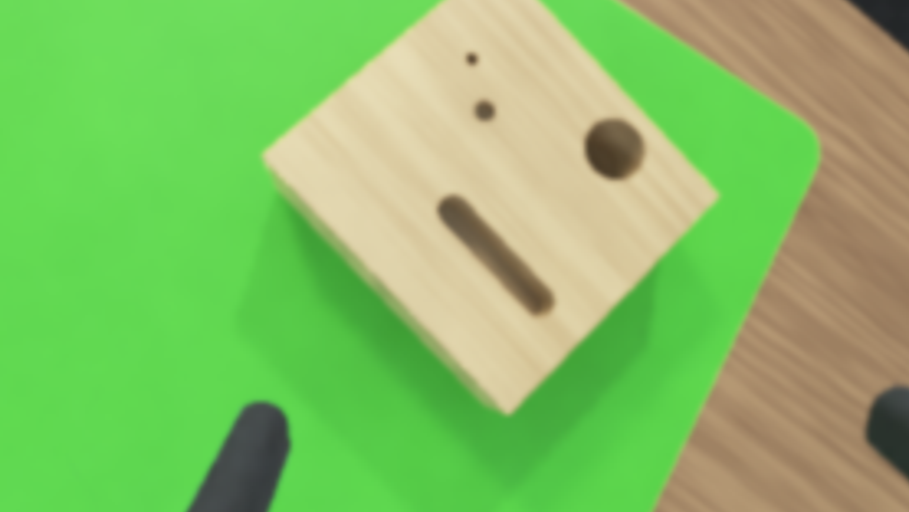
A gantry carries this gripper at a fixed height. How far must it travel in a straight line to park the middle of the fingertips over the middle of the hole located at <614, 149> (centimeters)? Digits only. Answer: 9.9
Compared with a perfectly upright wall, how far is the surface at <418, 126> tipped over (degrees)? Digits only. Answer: 90
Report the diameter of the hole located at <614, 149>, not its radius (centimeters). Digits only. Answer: 2.4
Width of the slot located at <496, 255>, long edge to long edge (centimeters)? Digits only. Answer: 1.2
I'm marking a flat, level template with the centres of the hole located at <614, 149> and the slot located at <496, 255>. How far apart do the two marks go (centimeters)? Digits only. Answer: 5.9
